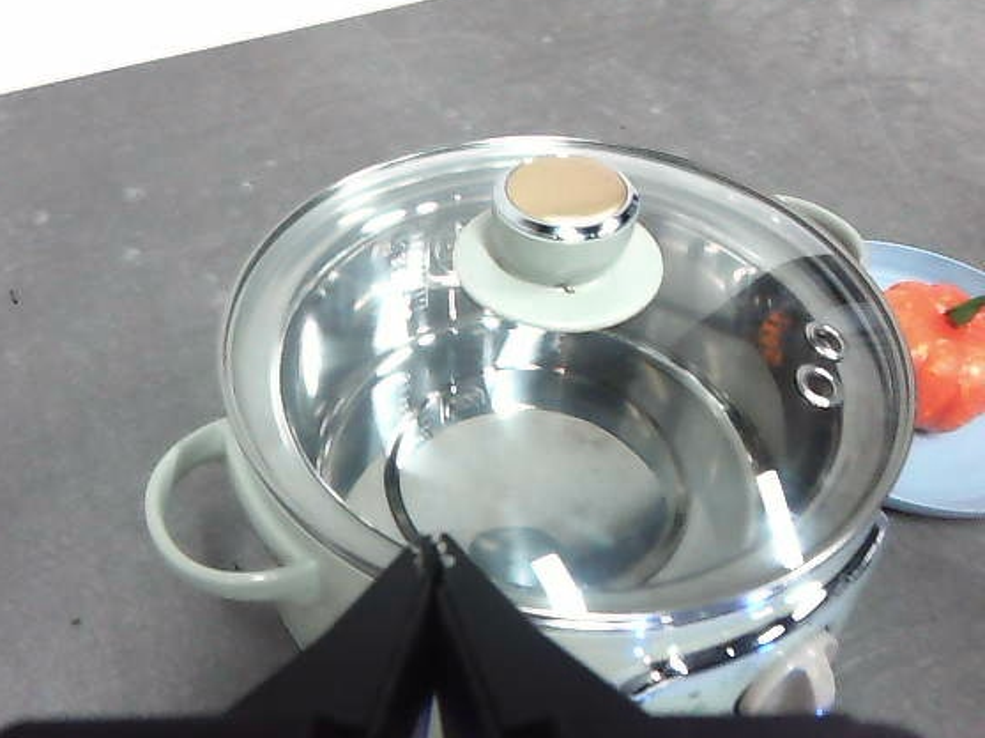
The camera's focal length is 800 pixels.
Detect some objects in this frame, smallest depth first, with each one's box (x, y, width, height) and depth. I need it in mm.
- glass pot lid: [221, 136, 691, 483]; 387 mm
- orange bell pepper: [886, 281, 99, 151]; 399 mm
- blue plate: [867, 241, 118, 278]; 405 mm

